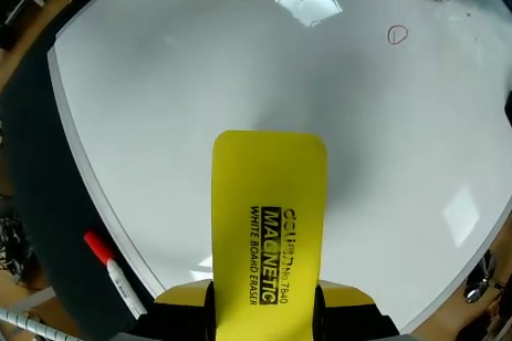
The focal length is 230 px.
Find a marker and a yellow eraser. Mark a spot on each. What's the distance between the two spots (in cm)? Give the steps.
Marker: at (100, 249), depth ≈ 18.1 cm
Yellow eraser: at (270, 174), depth ≈ 9.0 cm
Difference in the image plane ≈ 17.9 cm
Depth difference = 18.1 - 9.0 = 9.1 cm
Straight-line distance = sqrt(difference in the image plane^2 + depth difference^2) = sqrt(17.9^2 + 9.1^2) = 20.1 cm
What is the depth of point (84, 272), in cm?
18.6
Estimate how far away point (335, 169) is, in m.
0.184
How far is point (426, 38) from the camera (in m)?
0.184
